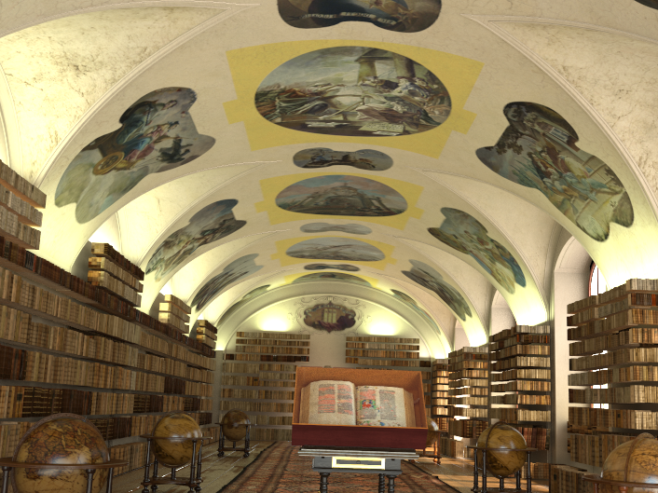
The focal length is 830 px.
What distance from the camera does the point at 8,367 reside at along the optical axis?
40.2 ft

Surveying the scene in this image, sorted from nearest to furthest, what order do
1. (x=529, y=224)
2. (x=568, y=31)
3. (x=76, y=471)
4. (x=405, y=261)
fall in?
(x=76, y=471)
(x=568, y=31)
(x=529, y=224)
(x=405, y=261)

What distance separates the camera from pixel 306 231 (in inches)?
1110

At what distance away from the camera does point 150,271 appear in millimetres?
22813

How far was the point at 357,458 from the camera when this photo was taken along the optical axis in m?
7.75

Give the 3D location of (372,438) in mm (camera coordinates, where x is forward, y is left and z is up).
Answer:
(7614, -401, -1772)

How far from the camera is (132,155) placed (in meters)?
15.9

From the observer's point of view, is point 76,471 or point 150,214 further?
point 150,214

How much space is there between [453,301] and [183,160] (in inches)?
647

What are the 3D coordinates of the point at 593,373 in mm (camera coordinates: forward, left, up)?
(15097, -4862, -2332)

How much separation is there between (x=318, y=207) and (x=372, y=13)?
41.3 feet

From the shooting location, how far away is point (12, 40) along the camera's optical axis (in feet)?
39.8

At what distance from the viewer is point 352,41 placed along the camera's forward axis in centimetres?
1358

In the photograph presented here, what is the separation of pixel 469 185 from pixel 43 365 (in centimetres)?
1089

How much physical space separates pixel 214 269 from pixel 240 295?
7.96 metres

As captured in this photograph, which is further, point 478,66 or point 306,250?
point 306,250

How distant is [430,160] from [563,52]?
672cm

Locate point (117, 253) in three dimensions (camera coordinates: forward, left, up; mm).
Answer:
(18400, 4672, -145)

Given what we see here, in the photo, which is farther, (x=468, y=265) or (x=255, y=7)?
(x=468, y=265)

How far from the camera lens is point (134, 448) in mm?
18992

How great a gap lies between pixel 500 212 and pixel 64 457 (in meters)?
14.9

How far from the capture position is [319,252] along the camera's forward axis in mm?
32122

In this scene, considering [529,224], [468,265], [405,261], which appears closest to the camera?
[529,224]
